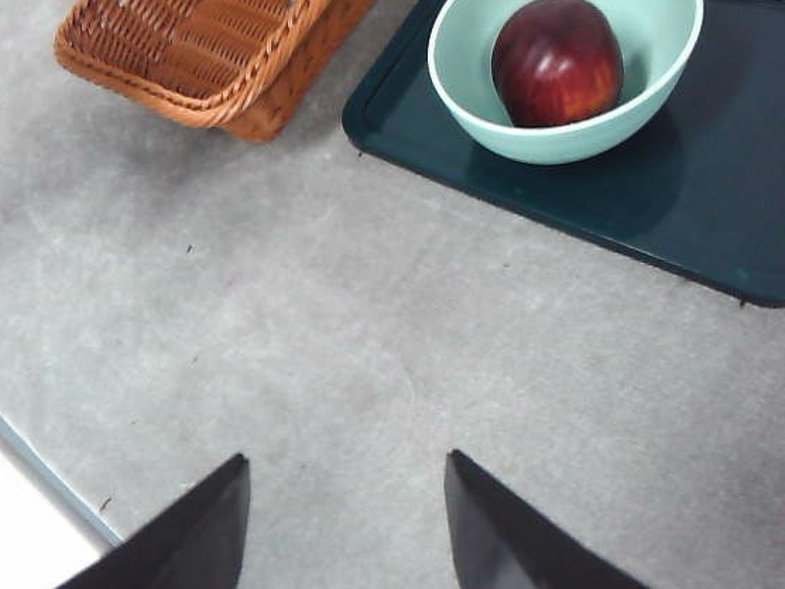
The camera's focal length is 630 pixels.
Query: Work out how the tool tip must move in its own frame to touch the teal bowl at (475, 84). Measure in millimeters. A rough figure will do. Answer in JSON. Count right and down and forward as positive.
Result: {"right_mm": 68, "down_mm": -66, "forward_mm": 255}
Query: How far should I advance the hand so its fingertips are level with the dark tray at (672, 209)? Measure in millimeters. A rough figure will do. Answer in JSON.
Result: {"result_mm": 191}
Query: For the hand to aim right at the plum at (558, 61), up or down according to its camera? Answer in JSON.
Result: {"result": "up"}
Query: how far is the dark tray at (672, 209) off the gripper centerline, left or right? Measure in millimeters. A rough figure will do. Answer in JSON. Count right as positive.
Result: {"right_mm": 152}
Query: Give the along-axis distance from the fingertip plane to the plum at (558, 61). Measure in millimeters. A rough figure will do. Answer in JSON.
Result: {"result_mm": 205}
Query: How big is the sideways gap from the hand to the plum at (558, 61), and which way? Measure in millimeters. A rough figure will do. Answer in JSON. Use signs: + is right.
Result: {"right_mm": 95}
